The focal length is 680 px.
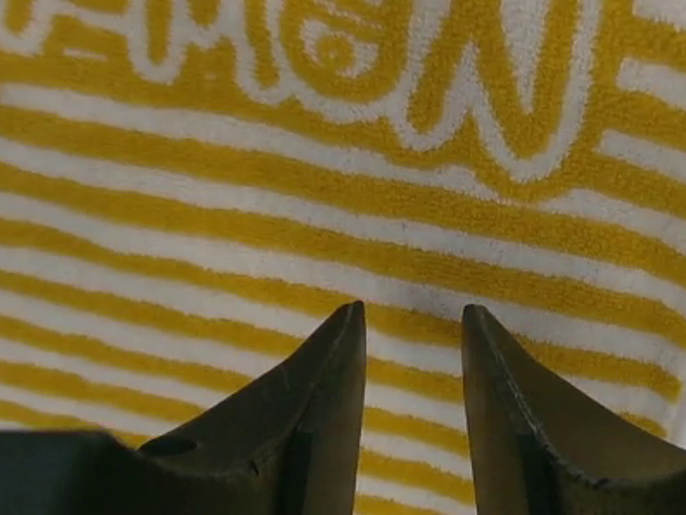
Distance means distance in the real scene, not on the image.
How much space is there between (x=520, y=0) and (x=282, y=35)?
5.4cm

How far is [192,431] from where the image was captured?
0.082 metres

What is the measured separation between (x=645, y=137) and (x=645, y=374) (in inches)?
2.38

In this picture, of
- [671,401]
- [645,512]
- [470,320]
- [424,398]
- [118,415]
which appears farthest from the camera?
[118,415]

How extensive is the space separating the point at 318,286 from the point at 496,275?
4.6cm

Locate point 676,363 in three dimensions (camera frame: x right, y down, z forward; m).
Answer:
(0.081, 0.026, 0.159)

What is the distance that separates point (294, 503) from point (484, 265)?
10.5 centimetres

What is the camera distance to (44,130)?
7.21 inches

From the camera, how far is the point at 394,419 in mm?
188

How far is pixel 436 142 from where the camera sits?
154 mm

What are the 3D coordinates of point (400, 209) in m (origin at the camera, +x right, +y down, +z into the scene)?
(0.014, -0.011, 0.163)

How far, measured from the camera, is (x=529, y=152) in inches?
5.85

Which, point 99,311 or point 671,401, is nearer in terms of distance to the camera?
point 671,401

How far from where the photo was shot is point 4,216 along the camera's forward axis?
0.649 feet

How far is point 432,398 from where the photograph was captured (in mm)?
182

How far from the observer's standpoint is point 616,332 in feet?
0.526

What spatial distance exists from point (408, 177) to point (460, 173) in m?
0.012

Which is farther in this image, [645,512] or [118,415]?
[118,415]

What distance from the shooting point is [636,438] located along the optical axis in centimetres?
7.5

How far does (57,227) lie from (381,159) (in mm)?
94

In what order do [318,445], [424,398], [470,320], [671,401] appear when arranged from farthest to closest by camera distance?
[424,398], [671,401], [470,320], [318,445]

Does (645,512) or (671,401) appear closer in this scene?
(645,512)

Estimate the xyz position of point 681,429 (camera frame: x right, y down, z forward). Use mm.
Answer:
(86, 44, 165)
